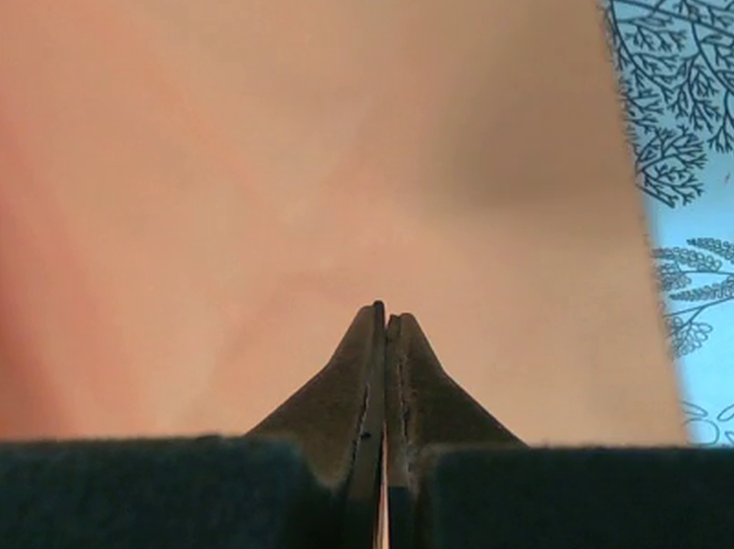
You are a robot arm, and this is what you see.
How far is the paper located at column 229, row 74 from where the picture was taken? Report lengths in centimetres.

18.6 cm

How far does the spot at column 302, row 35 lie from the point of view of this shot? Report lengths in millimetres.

170 mm

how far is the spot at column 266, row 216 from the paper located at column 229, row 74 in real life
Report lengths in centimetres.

4.0 cm

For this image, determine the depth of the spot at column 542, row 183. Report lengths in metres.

0.156 m

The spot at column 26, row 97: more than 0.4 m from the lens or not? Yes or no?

no

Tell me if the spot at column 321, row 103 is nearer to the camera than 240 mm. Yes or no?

yes

